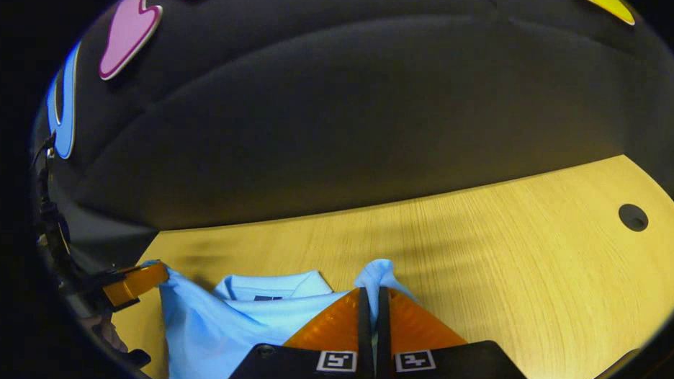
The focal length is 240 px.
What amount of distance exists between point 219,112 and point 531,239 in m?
0.34

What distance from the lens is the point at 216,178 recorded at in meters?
0.26

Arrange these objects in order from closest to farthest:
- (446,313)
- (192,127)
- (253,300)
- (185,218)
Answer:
(446,313) → (192,127) → (253,300) → (185,218)

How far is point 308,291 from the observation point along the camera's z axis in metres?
0.22

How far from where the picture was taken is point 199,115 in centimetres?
18.5

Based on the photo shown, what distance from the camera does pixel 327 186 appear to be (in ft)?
0.86

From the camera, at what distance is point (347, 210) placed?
332 mm

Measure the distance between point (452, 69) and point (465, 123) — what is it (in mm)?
62

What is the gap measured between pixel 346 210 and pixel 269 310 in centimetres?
19.1

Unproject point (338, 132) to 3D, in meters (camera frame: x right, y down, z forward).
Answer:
(0.001, -0.057, 0.202)

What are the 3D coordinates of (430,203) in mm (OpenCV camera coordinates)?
(122, 21, 281)

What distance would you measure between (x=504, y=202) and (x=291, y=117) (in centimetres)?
26.3

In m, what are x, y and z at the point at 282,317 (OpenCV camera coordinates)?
(-0.057, 0.137, 0.186)

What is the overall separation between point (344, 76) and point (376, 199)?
0.18 meters

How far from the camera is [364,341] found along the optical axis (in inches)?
2.96

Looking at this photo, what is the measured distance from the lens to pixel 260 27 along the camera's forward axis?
0.12m

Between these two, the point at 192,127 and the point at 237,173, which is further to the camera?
the point at 237,173

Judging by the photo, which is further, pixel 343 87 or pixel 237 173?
pixel 237 173

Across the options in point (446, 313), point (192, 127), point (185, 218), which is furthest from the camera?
point (185, 218)

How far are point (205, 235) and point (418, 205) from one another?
37.8cm

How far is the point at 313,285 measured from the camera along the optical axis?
0.747 feet

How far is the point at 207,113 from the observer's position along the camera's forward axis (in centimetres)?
18.4

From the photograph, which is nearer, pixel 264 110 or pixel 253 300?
pixel 264 110
